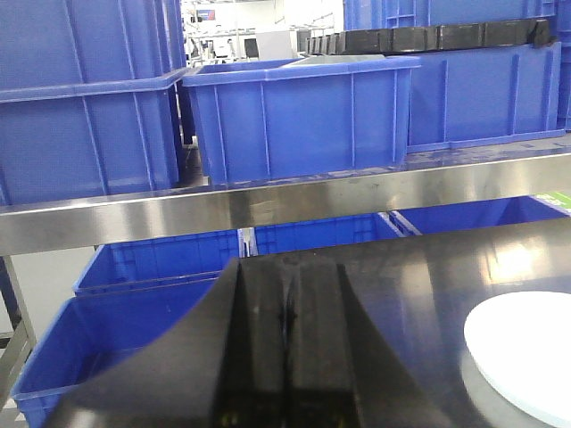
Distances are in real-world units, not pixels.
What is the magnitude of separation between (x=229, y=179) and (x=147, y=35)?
0.743 feet

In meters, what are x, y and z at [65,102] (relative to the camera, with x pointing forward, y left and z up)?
(0.591, 0.277, 0.123)

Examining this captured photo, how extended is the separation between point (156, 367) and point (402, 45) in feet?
2.559

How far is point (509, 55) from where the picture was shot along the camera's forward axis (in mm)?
748

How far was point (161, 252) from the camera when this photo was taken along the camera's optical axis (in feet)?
4.683

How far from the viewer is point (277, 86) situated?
24.74 inches

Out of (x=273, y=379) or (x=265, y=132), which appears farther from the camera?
(x=265, y=132)

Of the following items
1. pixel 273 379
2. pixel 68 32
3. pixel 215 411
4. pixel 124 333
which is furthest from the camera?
pixel 124 333

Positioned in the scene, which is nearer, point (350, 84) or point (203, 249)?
point (350, 84)

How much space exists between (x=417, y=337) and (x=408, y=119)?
34.8 cm

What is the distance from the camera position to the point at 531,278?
0.534 m

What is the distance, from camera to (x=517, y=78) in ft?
2.486

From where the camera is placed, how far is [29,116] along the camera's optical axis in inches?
23.31

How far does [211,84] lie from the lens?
61.4 centimetres

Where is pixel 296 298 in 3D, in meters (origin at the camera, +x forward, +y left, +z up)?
(0.096, -0.005, -0.023)

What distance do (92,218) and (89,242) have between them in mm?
35

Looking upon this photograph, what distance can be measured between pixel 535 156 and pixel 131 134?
57.8 cm

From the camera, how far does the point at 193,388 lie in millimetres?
61

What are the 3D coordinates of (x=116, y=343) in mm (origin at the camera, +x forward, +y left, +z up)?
(1113, 395, -374)

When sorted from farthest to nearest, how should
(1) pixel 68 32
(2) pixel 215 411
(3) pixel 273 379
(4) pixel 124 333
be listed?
(4) pixel 124 333
(1) pixel 68 32
(3) pixel 273 379
(2) pixel 215 411

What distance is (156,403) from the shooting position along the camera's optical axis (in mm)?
57

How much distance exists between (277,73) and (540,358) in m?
0.453

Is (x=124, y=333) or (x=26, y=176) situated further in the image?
(x=124, y=333)
